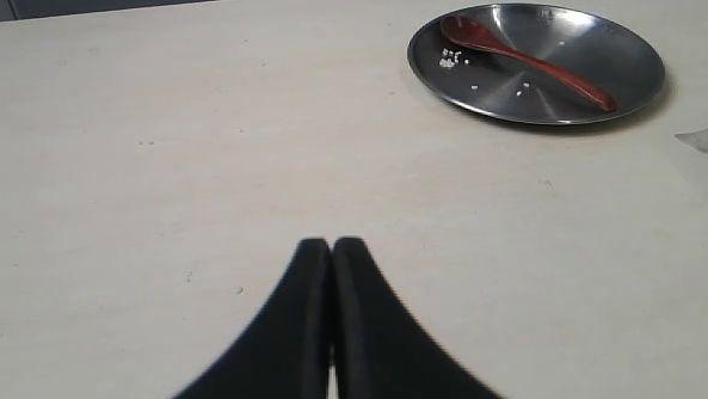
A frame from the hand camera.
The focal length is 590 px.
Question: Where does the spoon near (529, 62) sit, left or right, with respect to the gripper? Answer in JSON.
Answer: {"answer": "right"}

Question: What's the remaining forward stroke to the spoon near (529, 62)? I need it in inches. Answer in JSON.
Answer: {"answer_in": 14.3}

